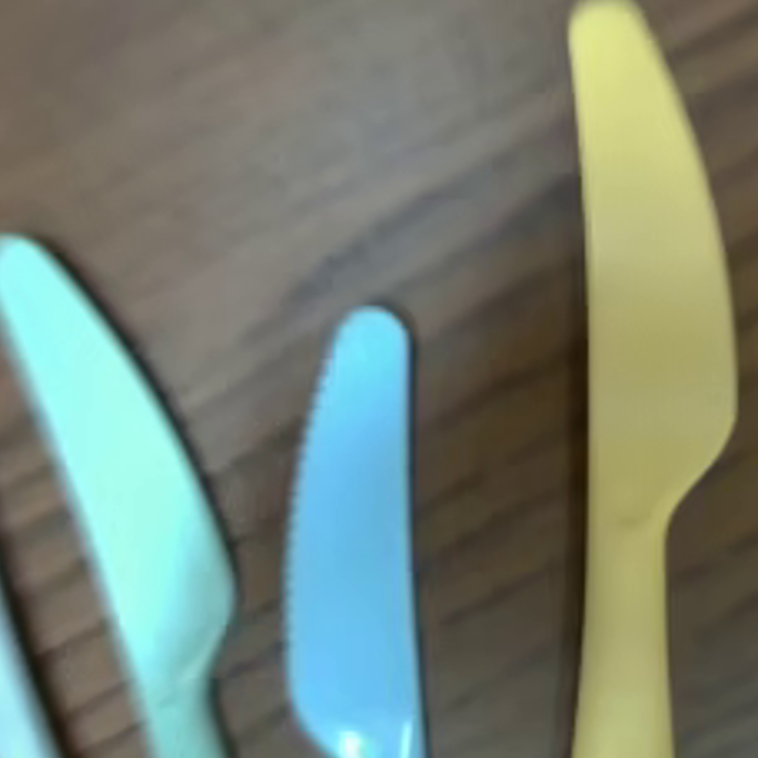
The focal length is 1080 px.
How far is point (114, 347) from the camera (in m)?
0.182
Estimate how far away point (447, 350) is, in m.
0.179
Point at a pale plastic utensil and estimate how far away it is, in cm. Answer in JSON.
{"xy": [354, 556], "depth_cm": 18.1}
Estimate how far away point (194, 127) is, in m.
0.181
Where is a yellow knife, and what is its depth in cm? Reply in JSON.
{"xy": [663, 383], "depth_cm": 17.4}
